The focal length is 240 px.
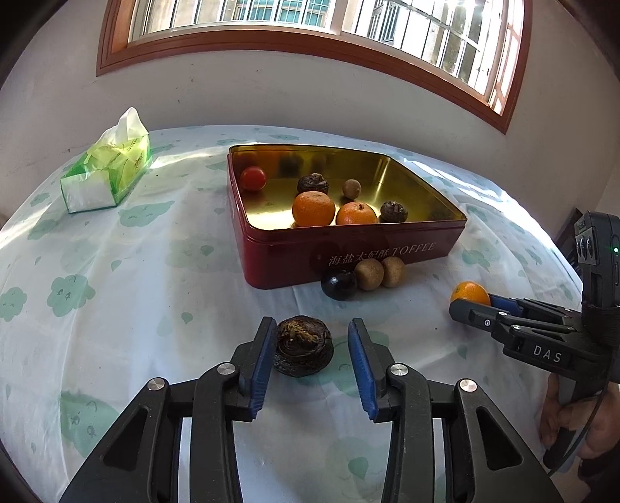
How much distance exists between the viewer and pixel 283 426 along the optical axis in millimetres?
103

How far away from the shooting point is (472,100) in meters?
0.560

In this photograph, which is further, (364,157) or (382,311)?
(364,157)

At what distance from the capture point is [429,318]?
17.6 centimetres

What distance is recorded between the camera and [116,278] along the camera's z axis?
0.144 metres

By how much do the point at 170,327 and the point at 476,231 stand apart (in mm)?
401

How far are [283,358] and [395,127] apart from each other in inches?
30.76

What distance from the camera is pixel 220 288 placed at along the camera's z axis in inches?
6.35

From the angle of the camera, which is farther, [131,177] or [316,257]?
[131,177]

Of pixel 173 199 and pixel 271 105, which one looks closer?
pixel 173 199

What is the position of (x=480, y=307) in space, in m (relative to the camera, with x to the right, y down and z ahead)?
(0.130, 0.035, 0.148)

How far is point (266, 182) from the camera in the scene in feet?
0.952

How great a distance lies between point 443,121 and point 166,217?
0.875 metres

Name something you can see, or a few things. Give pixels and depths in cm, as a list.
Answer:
- wrinkled dark brown dried fruit [303,351]: 12.1 cm

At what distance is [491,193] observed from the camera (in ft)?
1.839

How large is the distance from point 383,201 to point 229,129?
1.293ft

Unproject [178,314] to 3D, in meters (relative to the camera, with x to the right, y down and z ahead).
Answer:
(-0.088, 0.034, 0.137)

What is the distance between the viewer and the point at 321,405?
0.382ft
